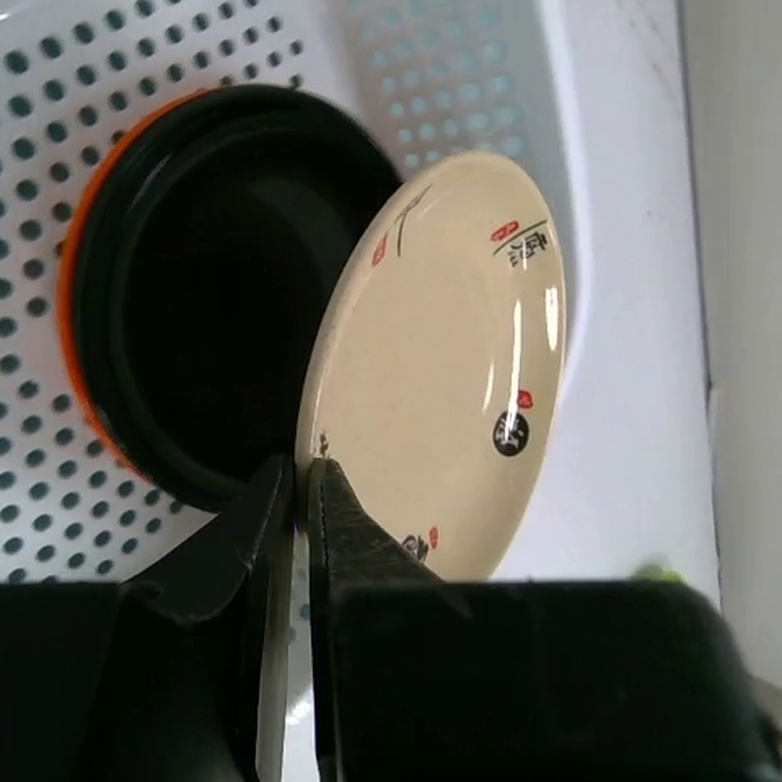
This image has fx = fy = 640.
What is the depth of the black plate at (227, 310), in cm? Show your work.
True size ≈ 13.4 cm
Edge pixels: (130, 463), (281, 89)
Apparent size = √((281 − 130)² + (463 − 89)²) = 403 px
Depth = focal length × true size ÷ apparent size = 640 × 13.4 ÷ 403 = 21.3 cm
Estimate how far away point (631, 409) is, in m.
0.516
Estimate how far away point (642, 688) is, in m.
0.030
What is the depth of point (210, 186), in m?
0.210
